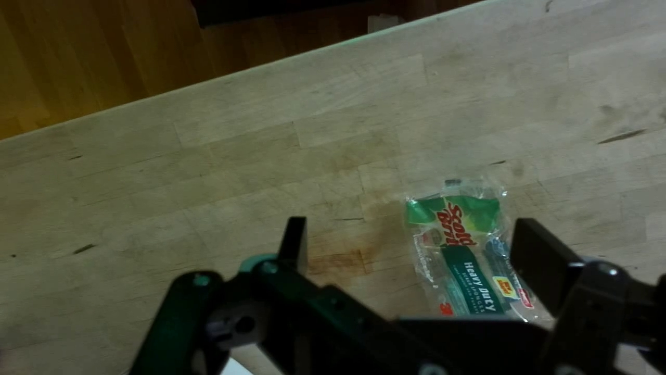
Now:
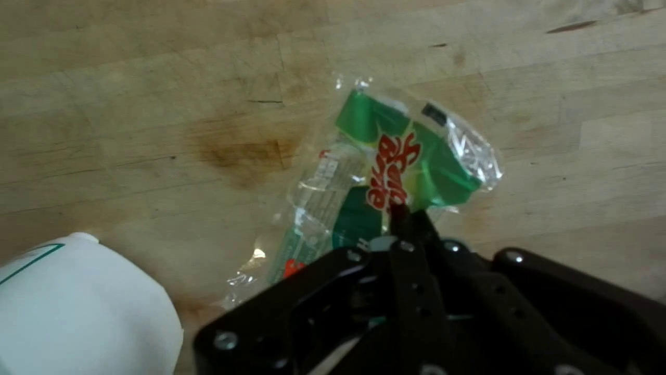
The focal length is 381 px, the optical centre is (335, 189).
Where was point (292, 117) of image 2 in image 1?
[372, 230]
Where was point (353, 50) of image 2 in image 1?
[422, 173]
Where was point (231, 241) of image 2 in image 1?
hidden
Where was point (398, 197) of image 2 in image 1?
moved
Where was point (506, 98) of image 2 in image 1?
[566, 200]
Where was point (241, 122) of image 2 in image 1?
[329, 237]
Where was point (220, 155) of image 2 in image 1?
[312, 265]
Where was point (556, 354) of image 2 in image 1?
on the gripper
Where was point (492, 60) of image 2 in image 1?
[549, 170]
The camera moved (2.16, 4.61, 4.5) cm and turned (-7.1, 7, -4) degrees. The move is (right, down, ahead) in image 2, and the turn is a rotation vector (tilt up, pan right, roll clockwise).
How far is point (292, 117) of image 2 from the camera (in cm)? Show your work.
Match in image 1: (372, 230)
Lens distortion: small
Without the rotation = (372, 230) rotated by (7.1, -7, 4) degrees = (324, 183)
Shift in y = 183 - 117 = 66 px
Pixels from centre = 183 - 189 = -6 px
Depth = (focal length * move down - pixels from centre * move ahead) / shift = (381 * 4.61 - (-6) * 4.5) / 66 = (1756.41 - (-27)) / 66 = 1783.41 / 66 = 27.0 cm
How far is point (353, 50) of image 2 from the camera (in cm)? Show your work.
Match in image 1: (422, 173)
Lens distortion: small
Without the rotation = (422, 173) rotated by (7.1, -7, 4) degrees = (377, 130)
Shift in y = 130 - 50 = 80 px
Pixels from centre = 130 - 189 = -59 px
Depth = (focal length * move down - pixels from centre * move ahead) / shift = (381 * 4.61 - (-59) * 4.5) / 80 = (1756.41 - (-265.5)) / 80 = 2021.91 / 80 = 25.3 cm
